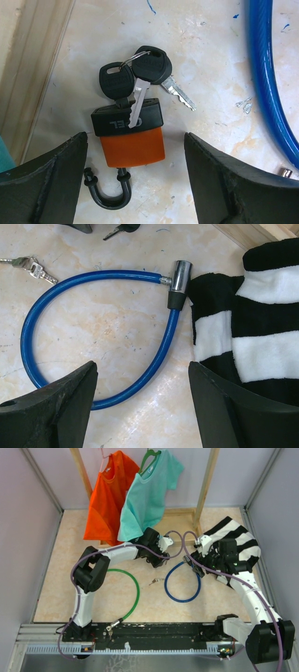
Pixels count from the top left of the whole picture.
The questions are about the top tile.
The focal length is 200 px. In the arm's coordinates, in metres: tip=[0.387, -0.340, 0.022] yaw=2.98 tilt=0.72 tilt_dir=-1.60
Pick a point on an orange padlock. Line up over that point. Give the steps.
Orange padlock: at (132, 144)
Spot straight below the gripper: (135, 138)
Error right in the image: about 0.000 m
Error up in the image: about 0.001 m
Image right, in the arm's axes = (cos(yaw), sin(yaw)) = (cos(2.98), sin(2.98)) = (-0.987, 0.161)
Image up, in the arm's axes = (-sin(yaw), cos(yaw)) = (-0.161, -0.987)
Move = error right * image right + error up * image up = 0.000 * (-0.987, 0.161) + 0.001 * (-0.161, -0.987) = (0.000, -0.001) m
Target = tip + move = (0.387, -0.340) + (0.000, -0.001) = (0.387, -0.341) m
Distance to move = sqrt(0.000^2 + (-0.001)^2) = 0.001 m
Lined up already (within 0.02 m)? 0.001 < 0.02, so yes
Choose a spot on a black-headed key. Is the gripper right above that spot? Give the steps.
Black-headed key: at (116, 83)
Spot straight below the gripper: (135, 138)
Error right in the image: about -0.011 m
Error up in the image: about 0.041 m
Image right, in the arm's axes = (cos(yaw), sin(yaw)) = (cos(2.98), sin(2.98)) = (-0.987, 0.161)
Image up, in the arm's axes = (-sin(yaw), cos(yaw)) = (-0.161, -0.987)
Move = error right * image right + error up * image up = -0.011 * (-0.987, 0.161) + 0.041 * (-0.161, -0.987) = (0.004, -0.042) m
Target = tip + move = (0.387, -0.340) + (0.004, -0.042) = (0.391, -0.382) m
Distance to move = sqrt(0.004^2 + (-0.042)^2) = 0.042 m
Lined up (within 0.02 m)? 0.042 >= 0.02, so no
